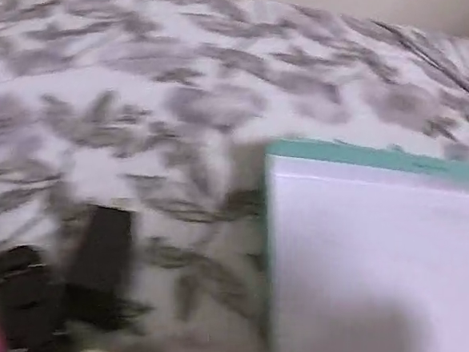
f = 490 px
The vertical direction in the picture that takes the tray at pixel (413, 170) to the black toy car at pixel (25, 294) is down.
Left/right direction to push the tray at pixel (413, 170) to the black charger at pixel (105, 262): left.
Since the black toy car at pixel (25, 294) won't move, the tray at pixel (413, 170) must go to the left in the image to meet it.
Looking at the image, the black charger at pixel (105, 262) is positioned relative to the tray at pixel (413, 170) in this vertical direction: down.
